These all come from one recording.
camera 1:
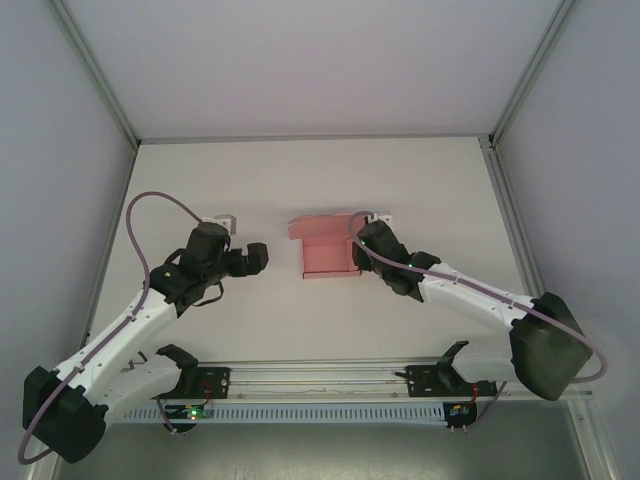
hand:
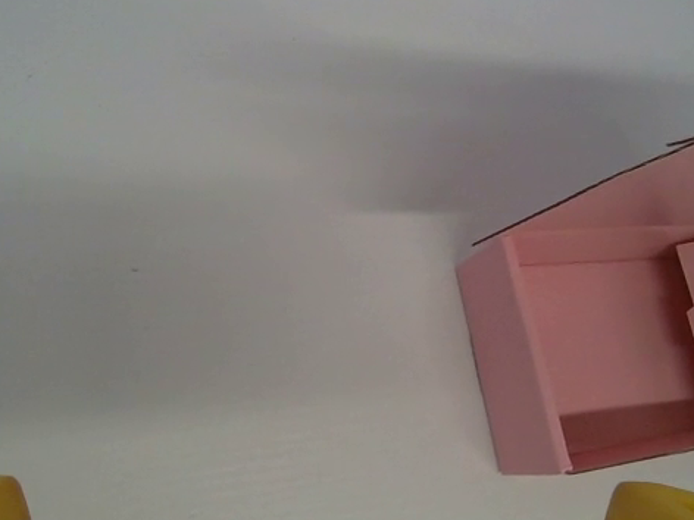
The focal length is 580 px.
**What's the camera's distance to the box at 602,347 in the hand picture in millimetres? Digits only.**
303

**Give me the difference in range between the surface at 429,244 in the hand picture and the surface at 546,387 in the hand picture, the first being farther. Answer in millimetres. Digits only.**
53

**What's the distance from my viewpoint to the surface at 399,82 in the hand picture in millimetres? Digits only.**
315

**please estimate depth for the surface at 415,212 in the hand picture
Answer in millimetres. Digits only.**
292

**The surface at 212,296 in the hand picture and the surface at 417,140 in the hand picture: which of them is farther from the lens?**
surface at 417,140 in the hand picture

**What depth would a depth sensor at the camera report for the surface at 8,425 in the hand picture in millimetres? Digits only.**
195

